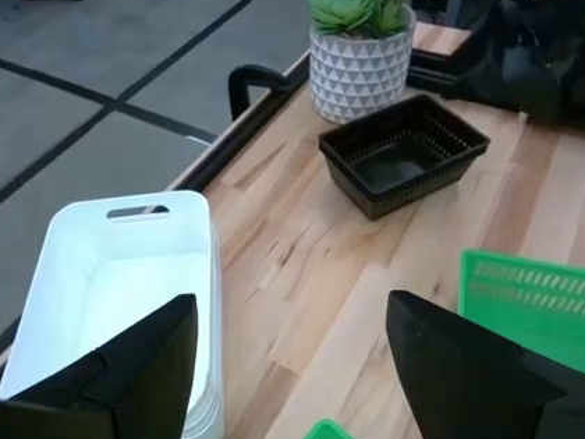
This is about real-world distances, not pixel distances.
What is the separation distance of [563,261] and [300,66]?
1.488 feet

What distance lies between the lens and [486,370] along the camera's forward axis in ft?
0.229

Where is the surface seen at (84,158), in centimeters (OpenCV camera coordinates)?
(-94.1, -27.7, 196.2)

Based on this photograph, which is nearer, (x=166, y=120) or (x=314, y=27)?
(x=314, y=27)

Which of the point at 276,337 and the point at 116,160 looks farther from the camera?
the point at 116,160

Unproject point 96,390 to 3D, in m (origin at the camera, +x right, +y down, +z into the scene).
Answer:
(-0.027, 0.023, 0.058)

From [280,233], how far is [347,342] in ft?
0.492

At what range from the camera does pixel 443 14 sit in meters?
2.390

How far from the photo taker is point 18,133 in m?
2.108

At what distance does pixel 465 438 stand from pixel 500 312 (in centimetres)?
41.6

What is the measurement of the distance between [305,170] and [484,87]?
28.4 cm

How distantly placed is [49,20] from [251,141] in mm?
3031

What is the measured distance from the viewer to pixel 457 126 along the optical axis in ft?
1.790

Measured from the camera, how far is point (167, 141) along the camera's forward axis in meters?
2.018

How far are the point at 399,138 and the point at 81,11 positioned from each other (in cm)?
311.8

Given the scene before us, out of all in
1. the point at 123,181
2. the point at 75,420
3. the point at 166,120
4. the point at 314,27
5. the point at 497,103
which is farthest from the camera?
the point at 166,120

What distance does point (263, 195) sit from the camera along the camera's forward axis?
1.848ft

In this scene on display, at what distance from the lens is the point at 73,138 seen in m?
2.058

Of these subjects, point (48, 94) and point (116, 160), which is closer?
point (116, 160)

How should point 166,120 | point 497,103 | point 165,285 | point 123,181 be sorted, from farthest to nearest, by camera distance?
1. point 166,120
2. point 123,181
3. point 497,103
4. point 165,285

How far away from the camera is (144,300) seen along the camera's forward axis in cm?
42.3

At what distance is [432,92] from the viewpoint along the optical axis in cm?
69.5

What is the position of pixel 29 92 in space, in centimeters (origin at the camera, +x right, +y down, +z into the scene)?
(-143.1, -69.2, 234.2)
